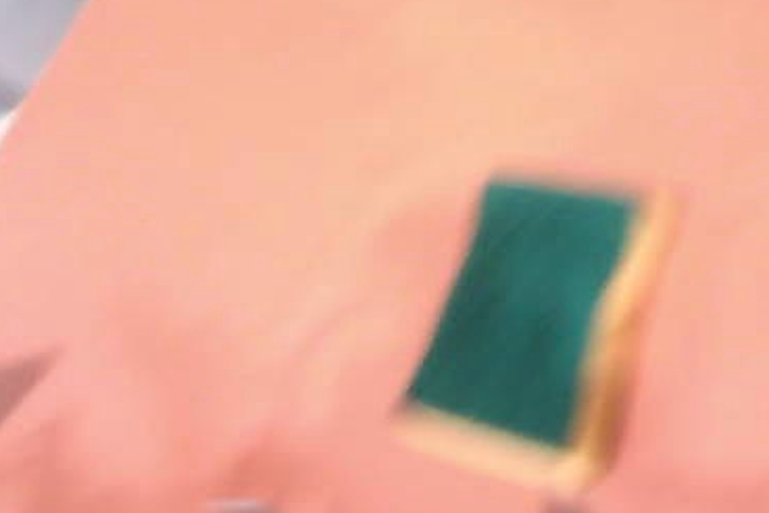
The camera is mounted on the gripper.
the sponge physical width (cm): 6.9
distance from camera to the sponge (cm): 33.2
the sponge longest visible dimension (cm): 10.8
